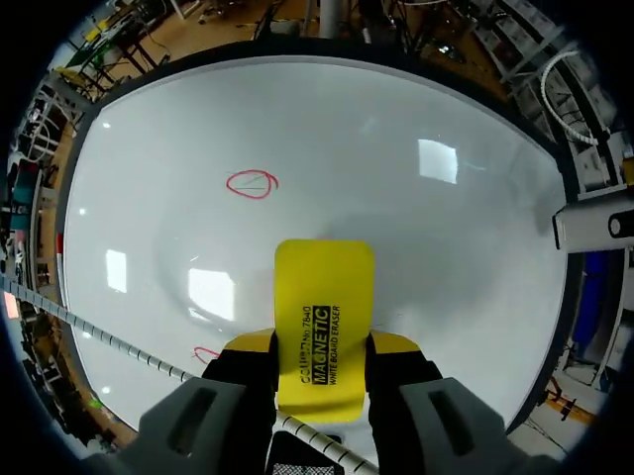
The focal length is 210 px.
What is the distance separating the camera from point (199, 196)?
152mm

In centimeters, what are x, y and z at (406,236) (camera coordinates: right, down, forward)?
(6.7, -0.5, 15.6)

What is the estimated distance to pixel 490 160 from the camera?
16.2cm

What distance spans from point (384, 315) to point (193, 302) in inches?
6.27

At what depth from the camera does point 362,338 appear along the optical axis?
0.090m

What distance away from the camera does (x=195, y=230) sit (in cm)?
15.1

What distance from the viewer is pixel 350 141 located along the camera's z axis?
15.7 centimetres

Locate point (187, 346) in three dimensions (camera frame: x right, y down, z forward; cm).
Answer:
(-12.5, 9.8, 14.7)

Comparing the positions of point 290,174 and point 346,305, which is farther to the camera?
point 290,174

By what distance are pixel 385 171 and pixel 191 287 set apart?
188 mm

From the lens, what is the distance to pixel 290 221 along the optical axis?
0.153m

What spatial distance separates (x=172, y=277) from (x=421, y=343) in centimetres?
22.7

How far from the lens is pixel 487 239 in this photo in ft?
0.519

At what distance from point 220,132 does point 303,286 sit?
159mm

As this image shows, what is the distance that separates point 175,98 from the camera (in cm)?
15.4

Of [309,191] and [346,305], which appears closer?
[346,305]
